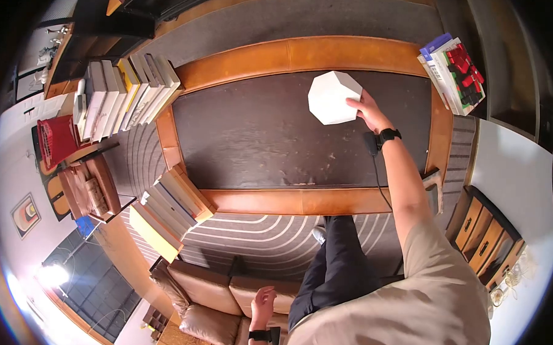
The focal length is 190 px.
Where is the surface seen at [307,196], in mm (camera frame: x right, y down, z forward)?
(130, 103, 783)

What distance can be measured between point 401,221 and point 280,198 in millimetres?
551

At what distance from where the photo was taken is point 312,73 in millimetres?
591

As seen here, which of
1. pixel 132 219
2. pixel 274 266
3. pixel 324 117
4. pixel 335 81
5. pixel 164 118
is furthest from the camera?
pixel 274 266

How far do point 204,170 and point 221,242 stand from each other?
1108mm

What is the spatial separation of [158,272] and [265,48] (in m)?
1.897

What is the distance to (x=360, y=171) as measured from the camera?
696 millimetres

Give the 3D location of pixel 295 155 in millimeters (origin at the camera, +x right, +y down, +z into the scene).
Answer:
(72, -65, 729)

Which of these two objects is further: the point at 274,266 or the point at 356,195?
the point at 274,266

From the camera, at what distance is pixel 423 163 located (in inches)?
24.40

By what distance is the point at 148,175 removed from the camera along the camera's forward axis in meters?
1.539

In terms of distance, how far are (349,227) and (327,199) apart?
162 millimetres

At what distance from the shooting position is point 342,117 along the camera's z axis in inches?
19.68

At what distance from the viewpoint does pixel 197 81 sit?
0.655m

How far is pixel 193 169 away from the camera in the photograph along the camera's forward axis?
852 millimetres

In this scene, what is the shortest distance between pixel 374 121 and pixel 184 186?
2.755 feet

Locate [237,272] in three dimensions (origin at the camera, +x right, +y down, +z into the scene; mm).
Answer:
(-404, 1010, 1682)

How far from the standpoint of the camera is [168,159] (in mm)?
849

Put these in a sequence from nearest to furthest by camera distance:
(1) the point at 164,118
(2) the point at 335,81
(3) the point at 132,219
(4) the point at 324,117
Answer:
1. (2) the point at 335,81
2. (4) the point at 324,117
3. (3) the point at 132,219
4. (1) the point at 164,118

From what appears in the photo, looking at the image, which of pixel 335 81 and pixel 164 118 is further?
pixel 164 118

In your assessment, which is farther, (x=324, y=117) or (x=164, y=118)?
(x=164, y=118)

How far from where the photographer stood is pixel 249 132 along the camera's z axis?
0.738 meters

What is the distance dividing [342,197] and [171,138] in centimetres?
83.4
